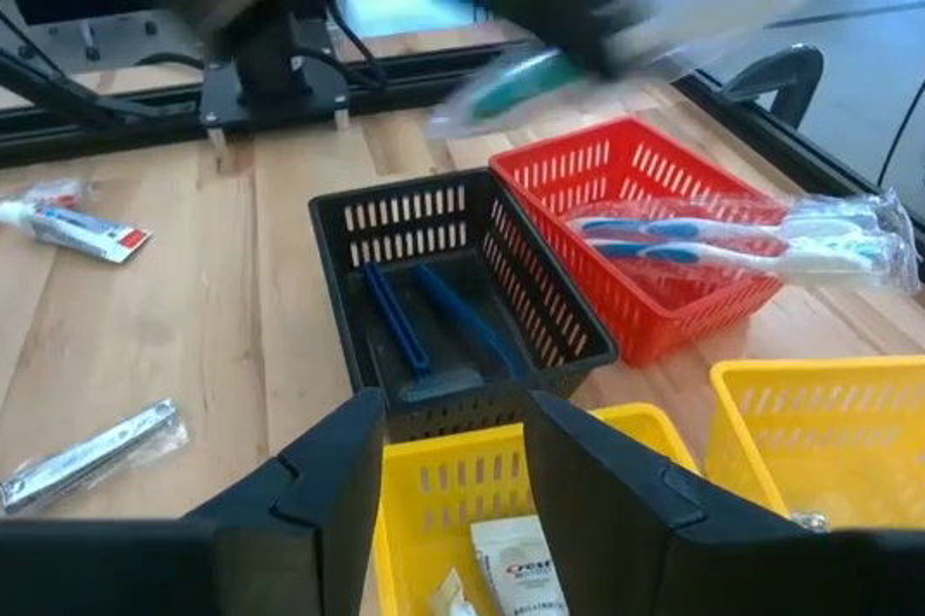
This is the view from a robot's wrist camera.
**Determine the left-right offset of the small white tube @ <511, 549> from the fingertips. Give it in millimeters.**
right: 27 mm

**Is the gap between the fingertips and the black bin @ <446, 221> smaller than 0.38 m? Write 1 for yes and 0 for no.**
1

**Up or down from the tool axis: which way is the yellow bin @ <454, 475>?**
down

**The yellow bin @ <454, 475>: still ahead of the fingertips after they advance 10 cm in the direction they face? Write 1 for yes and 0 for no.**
0

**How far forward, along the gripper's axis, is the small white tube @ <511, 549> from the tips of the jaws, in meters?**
0.074 m

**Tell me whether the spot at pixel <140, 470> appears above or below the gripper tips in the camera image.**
below

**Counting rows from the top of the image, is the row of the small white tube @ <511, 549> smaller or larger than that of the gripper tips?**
larger

